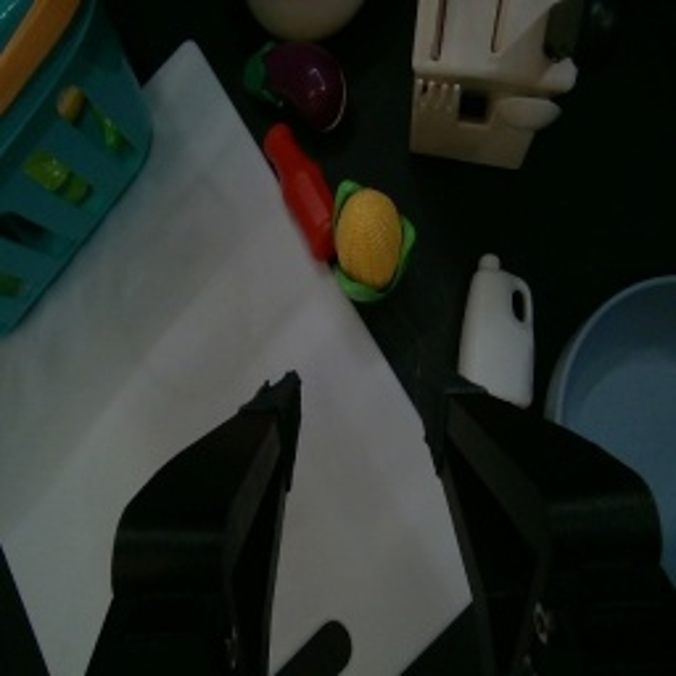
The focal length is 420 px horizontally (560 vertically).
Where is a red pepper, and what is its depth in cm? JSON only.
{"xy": [307, 180], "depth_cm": 23.4}
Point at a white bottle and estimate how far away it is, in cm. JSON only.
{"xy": [495, 331], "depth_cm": 21.0}
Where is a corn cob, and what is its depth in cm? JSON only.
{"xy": [368, 238], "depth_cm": 19.0}
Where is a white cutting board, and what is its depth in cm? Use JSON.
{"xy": [186, 344], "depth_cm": 25.8}
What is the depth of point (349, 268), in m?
0.20
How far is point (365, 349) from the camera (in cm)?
24.2
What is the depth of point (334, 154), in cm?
26.1
